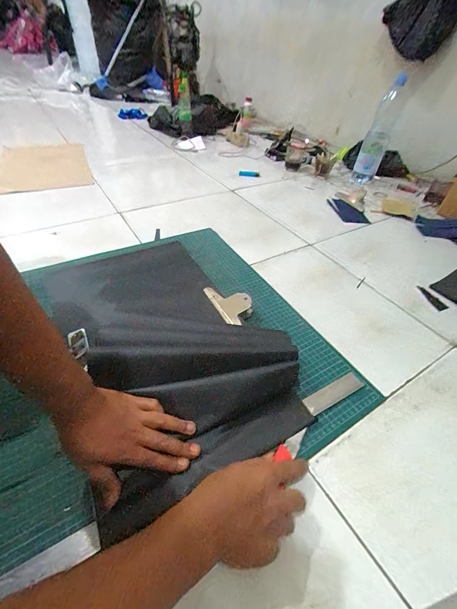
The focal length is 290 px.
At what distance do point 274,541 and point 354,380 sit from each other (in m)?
0.276

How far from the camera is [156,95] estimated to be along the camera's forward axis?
6.108 feet

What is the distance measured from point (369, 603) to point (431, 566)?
0.086 meters

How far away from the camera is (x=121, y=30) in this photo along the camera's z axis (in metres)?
1.930

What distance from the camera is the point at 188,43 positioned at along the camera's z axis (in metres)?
1.694

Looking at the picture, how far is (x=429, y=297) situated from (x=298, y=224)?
399 mm

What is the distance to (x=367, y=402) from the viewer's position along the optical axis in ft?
1.484

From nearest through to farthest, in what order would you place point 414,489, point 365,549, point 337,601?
point 337,601 < point 365,549 < point 414,489

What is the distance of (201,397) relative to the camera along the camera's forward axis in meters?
0.400

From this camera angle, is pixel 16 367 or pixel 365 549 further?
pixel 365 549

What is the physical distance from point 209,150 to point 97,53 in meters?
1.503

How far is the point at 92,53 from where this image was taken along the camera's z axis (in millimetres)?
2029

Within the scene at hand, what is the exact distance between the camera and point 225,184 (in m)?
1.079

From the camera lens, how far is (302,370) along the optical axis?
49.3 centimetres

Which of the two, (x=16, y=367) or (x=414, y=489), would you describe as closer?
(x=16, y=367)

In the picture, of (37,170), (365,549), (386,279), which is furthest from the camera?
(37,170)

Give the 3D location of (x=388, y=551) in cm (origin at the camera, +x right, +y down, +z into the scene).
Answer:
(18.1, 28.0, 32.4)

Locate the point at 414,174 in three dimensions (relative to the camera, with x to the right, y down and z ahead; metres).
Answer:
(0.799, -0.560, 1.236)

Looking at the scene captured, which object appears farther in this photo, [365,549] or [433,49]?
[433,49]

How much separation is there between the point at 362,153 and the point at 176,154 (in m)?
0.783

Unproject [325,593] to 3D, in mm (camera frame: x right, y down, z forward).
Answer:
(99, 297, 295)

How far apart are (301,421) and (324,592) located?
0.175m

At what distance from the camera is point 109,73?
6.576 ft
